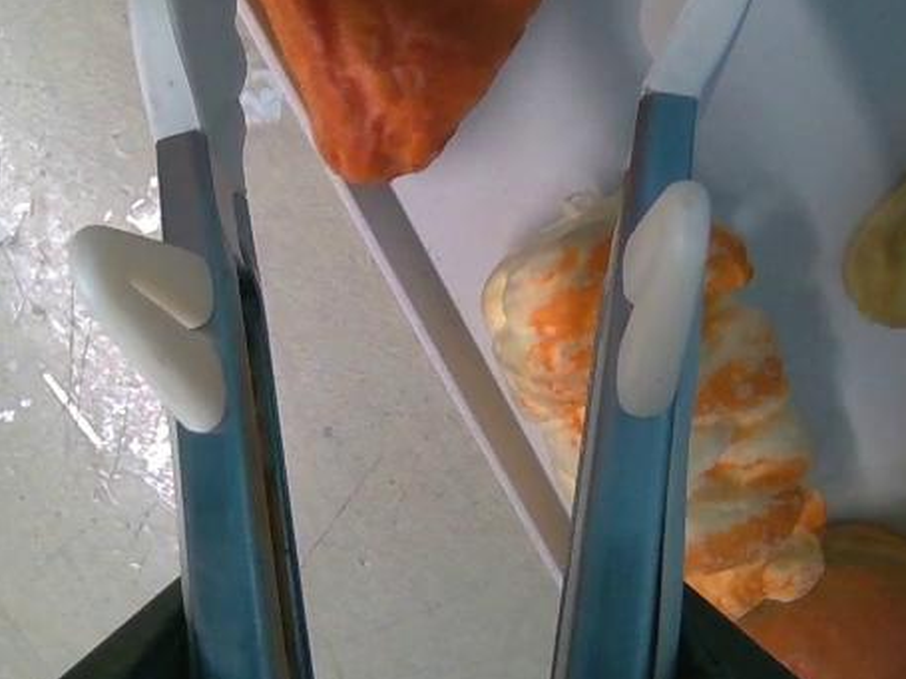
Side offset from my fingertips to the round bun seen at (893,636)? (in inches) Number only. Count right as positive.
4.7
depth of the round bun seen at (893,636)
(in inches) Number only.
7.7
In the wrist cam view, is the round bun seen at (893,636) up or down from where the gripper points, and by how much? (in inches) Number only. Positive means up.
-3.4
